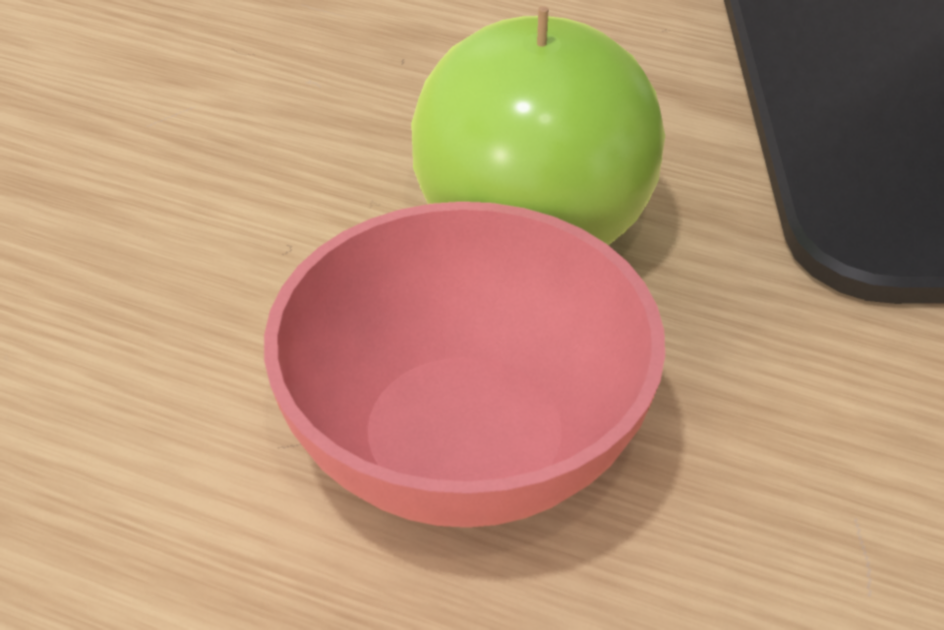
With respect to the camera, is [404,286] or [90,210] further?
[90,210]

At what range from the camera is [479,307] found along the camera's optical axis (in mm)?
352

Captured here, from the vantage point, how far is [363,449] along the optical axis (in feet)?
1.078

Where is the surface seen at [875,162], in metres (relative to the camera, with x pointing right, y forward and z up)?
(0.115, 0.397, 0.043)

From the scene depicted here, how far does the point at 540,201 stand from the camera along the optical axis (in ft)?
1.122

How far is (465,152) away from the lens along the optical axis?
34.3 centimetres

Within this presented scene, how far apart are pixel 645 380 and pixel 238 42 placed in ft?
0.712

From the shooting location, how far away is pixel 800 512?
323mm

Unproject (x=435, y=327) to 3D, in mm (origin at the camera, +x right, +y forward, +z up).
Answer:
(-9, 351, -3)

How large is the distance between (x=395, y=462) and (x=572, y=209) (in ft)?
0.249

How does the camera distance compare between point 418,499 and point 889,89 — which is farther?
point 889,89

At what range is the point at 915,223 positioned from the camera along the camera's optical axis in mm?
379

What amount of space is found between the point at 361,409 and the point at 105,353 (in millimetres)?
72

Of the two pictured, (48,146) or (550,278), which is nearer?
(550,278)

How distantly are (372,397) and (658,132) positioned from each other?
0.326ft

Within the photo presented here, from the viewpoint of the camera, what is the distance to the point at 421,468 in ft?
1.072

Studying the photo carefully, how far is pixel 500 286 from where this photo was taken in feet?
1.148
